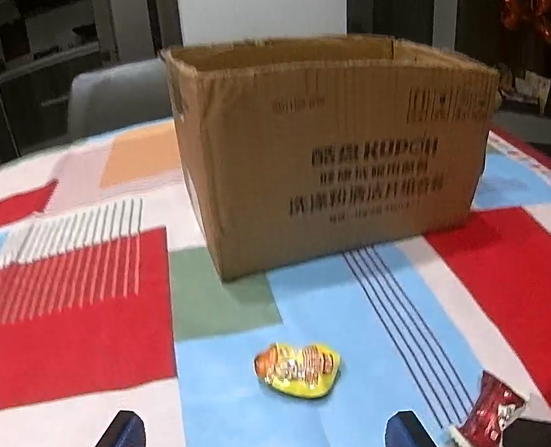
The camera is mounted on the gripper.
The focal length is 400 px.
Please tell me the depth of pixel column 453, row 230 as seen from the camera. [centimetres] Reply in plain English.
The camera sees pixel column 453, row 230 at a depth of 33.9 centimetres.

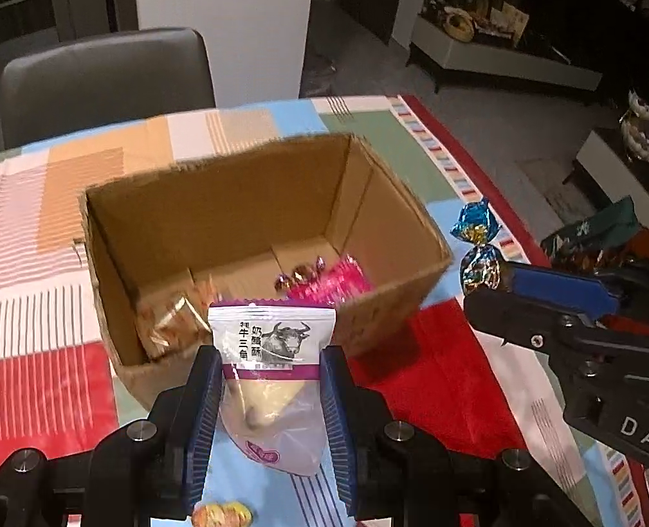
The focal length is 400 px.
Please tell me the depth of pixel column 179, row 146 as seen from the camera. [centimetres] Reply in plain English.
The camera sees pixel column 179, row 146 at a depth of 50.7 centimetres.

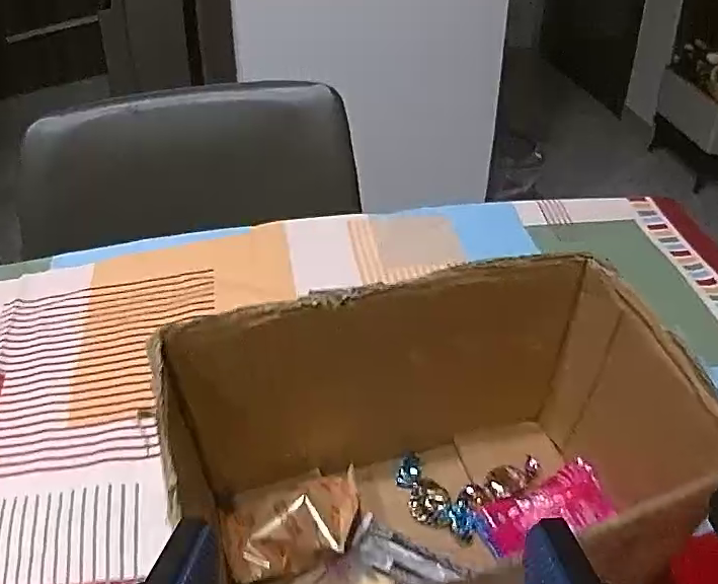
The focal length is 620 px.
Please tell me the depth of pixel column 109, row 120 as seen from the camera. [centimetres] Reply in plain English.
The camera sees pixel column 109, row 120 at a depth of 61.8 centimetres.

